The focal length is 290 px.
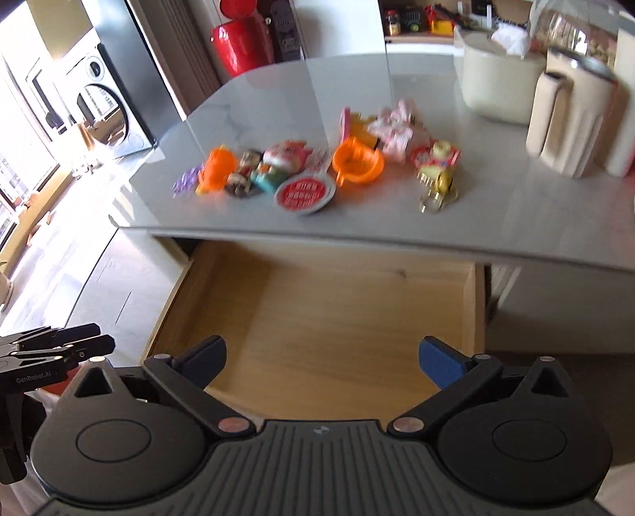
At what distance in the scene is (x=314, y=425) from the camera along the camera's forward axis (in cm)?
5.5

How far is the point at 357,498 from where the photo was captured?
0.122ft

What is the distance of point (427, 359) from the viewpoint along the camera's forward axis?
4.30 inches

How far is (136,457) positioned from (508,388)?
0.095 metres

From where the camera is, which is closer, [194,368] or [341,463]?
[341,463]

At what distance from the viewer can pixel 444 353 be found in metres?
0.097

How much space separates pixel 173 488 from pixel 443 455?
0.159ft

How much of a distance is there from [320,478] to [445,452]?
0.92 inches

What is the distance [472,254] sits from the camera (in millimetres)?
235

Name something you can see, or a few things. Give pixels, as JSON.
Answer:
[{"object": "tabletop", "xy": [516, 214]}, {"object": "red-lidded round tin", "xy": [306, 195]}, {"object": "keyring toy", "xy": [437, 163]}, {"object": "wooden drawer", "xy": [330, 318]}, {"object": "cream tissue box", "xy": [500, 85]}, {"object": "pink cloth scrunchie", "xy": [399, 129]}]

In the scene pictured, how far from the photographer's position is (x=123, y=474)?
3.6cm

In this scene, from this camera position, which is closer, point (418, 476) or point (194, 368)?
point (418, 476)

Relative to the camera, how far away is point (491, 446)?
4.2 centimetres

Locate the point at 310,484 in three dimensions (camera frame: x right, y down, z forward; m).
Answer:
(0.001, 0.038, 0.040)

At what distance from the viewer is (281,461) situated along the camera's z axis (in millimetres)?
45

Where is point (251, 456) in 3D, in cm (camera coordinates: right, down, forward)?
(-1.0, 3.5, 4.5)
